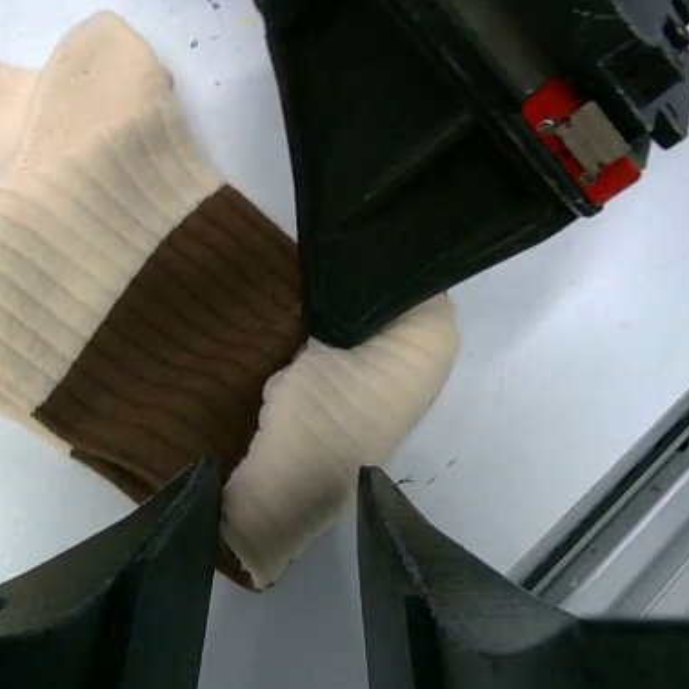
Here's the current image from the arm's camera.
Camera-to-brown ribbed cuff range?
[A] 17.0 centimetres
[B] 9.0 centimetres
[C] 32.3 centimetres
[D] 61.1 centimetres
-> A
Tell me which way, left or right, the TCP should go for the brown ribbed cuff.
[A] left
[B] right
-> A
